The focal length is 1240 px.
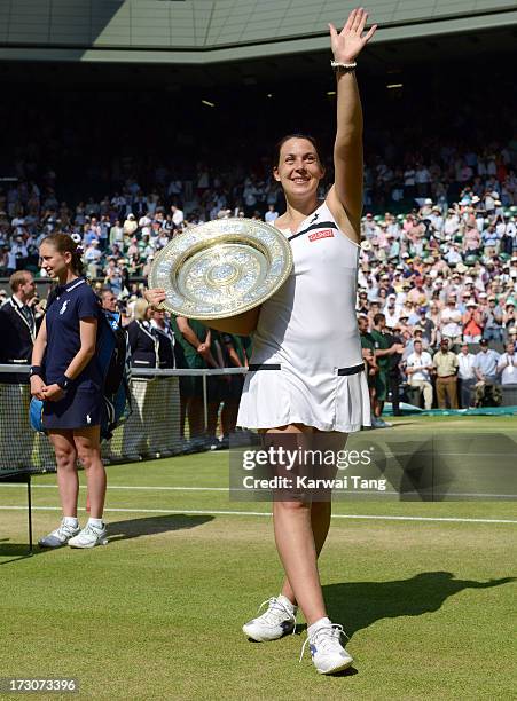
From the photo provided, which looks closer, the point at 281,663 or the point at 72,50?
the point at 281,663

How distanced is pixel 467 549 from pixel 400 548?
427 millimetres

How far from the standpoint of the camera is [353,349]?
5.54 meters

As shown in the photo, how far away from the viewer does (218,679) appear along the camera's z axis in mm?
4812

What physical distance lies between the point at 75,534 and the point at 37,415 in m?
1.34

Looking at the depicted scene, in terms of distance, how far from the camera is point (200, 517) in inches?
386

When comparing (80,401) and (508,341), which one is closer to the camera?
(80,401)

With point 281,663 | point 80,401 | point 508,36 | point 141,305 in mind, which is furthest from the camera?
point 508,36

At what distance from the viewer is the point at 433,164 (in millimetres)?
39938

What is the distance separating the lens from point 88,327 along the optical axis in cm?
852

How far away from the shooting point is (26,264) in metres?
40.8

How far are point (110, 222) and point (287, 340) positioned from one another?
125 ft

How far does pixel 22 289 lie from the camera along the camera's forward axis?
14523 millimetres

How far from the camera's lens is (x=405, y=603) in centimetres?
626

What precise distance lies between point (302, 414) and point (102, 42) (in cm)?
3905

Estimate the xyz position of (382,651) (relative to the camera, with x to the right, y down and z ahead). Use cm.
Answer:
(53, 128, 526)

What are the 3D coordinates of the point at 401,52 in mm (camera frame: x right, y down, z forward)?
(4771, -9943, 41250)

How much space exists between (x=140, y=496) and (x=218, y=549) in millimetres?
3523

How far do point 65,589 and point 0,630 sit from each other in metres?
1.07

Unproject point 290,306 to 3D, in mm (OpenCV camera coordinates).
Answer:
(142, -195, 5477)

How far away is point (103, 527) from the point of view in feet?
28.1

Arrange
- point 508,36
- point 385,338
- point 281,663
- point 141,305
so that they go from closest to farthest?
point 281,663 → point 141,305 → point 385,338 → point 508,36

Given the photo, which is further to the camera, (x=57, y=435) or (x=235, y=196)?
(x=235, y=196)
